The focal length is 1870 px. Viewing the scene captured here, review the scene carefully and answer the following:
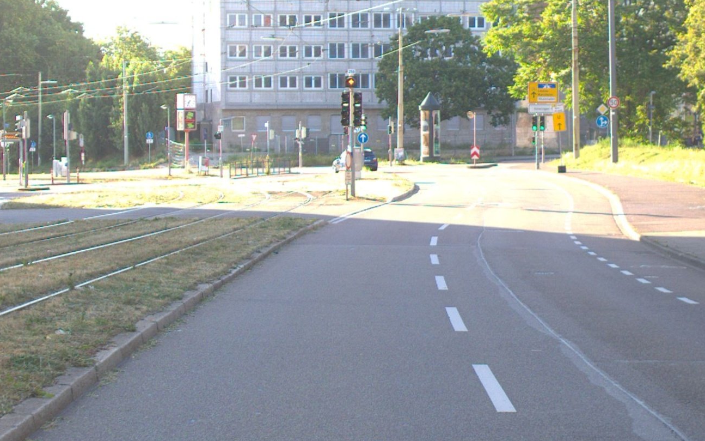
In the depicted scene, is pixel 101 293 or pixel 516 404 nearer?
pixel 516 404

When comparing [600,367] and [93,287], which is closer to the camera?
[600,367]

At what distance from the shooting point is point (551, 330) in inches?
733

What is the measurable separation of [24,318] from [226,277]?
787 cm

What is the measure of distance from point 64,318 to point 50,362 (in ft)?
13.1

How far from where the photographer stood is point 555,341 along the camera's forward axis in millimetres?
17195

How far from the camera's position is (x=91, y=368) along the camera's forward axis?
42.7 feet

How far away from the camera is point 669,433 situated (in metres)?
11.2

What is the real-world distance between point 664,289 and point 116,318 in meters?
10.5

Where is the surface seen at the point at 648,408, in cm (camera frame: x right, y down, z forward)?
(198, 124, 1249)

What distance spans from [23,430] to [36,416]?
19.7 inches

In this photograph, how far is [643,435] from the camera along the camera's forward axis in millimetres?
11062

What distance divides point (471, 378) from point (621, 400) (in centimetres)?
163

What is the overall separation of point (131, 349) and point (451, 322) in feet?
16.7

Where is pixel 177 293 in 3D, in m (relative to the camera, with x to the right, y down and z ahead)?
(-1.93, 0.79, 20.57)

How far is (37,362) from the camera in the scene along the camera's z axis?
1281cm

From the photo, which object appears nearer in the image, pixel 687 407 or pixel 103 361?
pixel 687 407

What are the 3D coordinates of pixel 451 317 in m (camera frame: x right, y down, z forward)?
(1.06, 1.03, 19.95)

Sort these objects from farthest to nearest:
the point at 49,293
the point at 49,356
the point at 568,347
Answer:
the point at 49,293, the point at 568,347, the point at 49,356

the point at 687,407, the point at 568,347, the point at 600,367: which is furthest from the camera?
the point at 568,347

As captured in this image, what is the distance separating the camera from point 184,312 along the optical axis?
18.7 meters

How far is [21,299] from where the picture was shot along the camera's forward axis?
18395mm

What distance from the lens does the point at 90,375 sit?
12.9 meters
